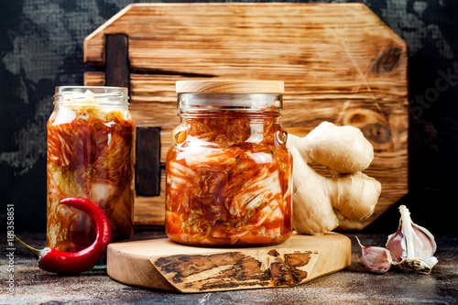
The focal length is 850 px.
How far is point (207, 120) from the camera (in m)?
0.727
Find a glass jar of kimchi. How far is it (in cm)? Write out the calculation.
Position in the image: (228, 167)
Endpoints: (228, 244), (230, 82)
Apparent span = √((230 - 228)² + (244 - 82)²) = 162 px
Physical span ≈ 13.6 cm
Distance from the camera = focal length × physical span / apparent span = 850 × 13.6 / 162 = 71.4 cm
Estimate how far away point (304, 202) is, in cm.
78.3
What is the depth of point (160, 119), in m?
0.945
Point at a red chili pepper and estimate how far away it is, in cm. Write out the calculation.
Position in the image: (81, 255)
Endpoints: (45, 270), (104, 214)
Apparent span = √((104 - 45)² + (270 - 214)²) = 81 px
Physical span ≈ 7.1 cm
Distance from the camera = focal length × physical span / apparent span = 850 × 7.1 / 81 = 74.5 cm
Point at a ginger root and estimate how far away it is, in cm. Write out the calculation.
Position in the image: (337, 188)
Endpoints: (324, 233), (338, 126)
Apparent span = √((338 - 324)² + (233 - 126)²) = 108 px
Physical span ≈ 10.0 cm
Distance from the camera = focal length × physical span / apparent span = 850 × 10.0 / 108 = 78.7 cm
